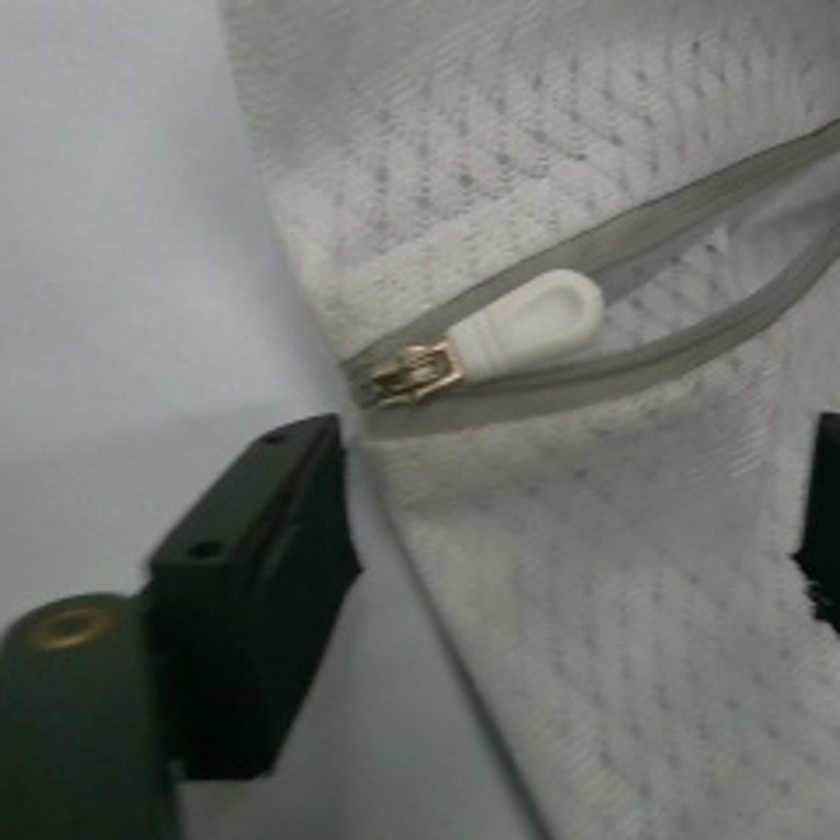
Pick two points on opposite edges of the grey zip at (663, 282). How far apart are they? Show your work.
True span: about 2.9 cm
Opposite edges: (630, 212), (700, 361)
Apparent span = sqrt((700 - 630)^2 + (361 - 212)^2) = 165 px
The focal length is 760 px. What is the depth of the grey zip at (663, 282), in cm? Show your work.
Depth = focal length * true span / apparent span = 760 * 2.9 / 165 = 13.4 cm
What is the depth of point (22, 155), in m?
0.114
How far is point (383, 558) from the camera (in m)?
0.115
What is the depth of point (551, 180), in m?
0.129
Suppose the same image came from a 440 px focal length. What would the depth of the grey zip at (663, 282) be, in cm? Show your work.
Depth = focal length * true span / apparent span = 440 * 2.9 / 165 = 7.7 cm
